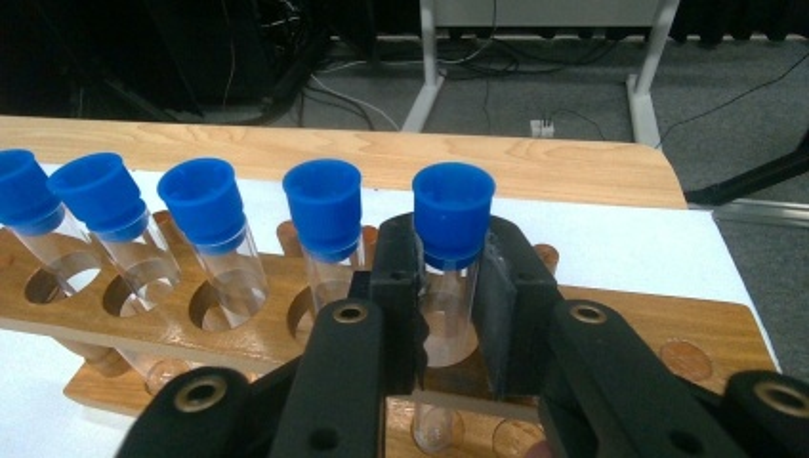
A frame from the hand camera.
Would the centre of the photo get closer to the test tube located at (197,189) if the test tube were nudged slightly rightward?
yes
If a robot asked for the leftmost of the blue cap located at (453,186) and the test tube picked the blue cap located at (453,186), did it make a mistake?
yes
